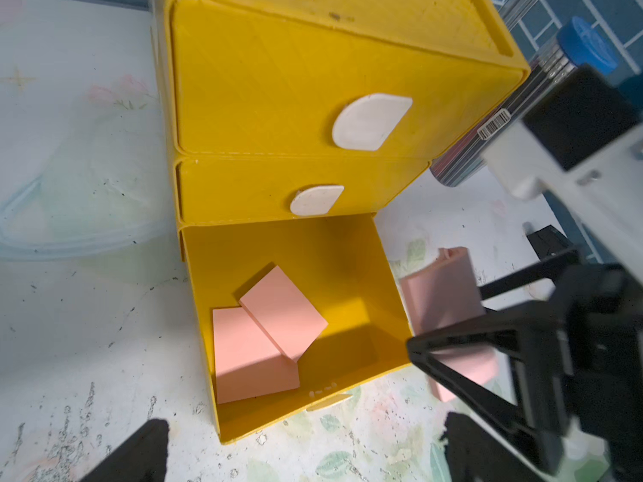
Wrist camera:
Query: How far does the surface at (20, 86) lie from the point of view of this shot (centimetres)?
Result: about 27.7 centimetres
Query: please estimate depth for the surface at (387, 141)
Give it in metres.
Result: about 0.182 metres
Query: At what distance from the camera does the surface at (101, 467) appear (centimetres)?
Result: about 6.5 centimetres
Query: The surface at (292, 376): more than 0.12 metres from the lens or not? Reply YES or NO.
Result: YES
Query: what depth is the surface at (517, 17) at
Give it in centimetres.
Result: about 64.7 centimetres
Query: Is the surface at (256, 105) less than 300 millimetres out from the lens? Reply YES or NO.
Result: YES
